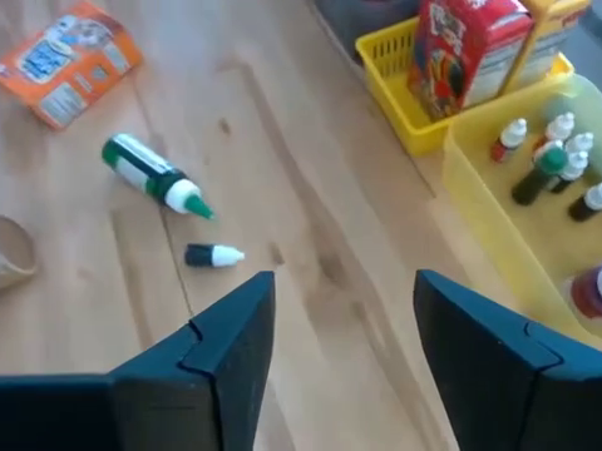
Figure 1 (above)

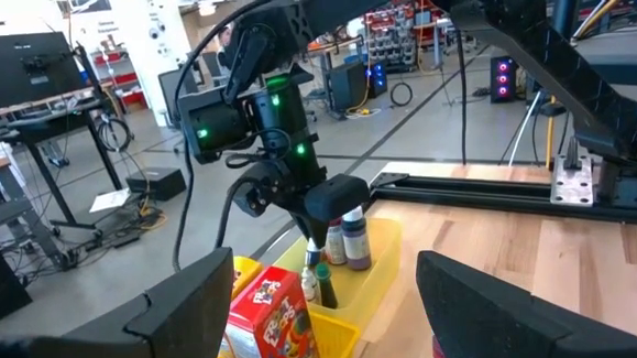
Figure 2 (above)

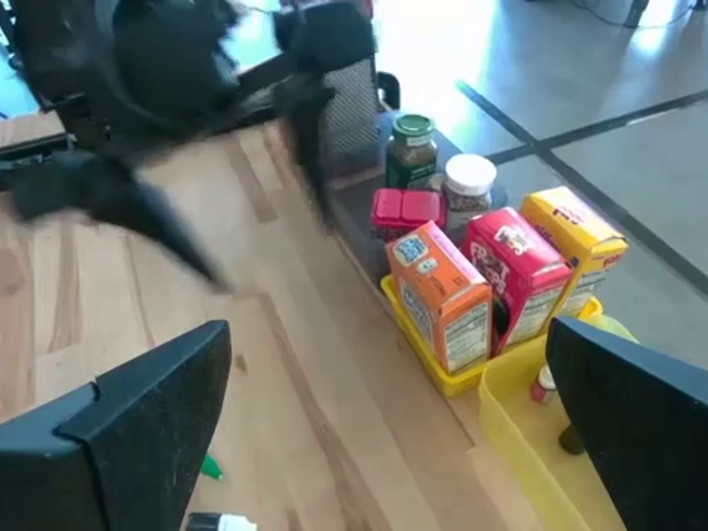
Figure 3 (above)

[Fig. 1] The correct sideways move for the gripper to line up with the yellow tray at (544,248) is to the right.
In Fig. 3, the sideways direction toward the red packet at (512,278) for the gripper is right.
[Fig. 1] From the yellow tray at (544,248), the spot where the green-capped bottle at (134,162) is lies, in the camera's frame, 0.345 m to the left, 0.074 m up and 0.015 m forward.
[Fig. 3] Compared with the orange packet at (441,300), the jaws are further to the left in the image.
